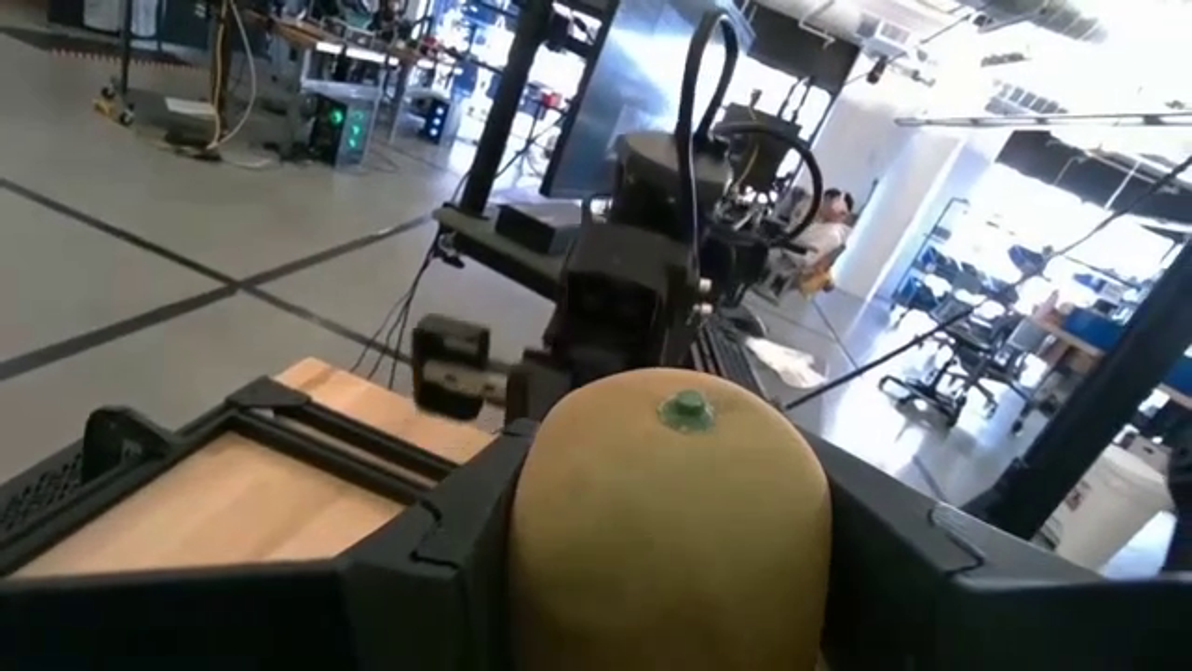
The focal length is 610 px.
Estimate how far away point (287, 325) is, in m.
2.454
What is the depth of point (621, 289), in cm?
27.4
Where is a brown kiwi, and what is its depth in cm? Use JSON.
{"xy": [665, 507], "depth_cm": 7.5}
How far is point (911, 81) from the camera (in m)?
4.779
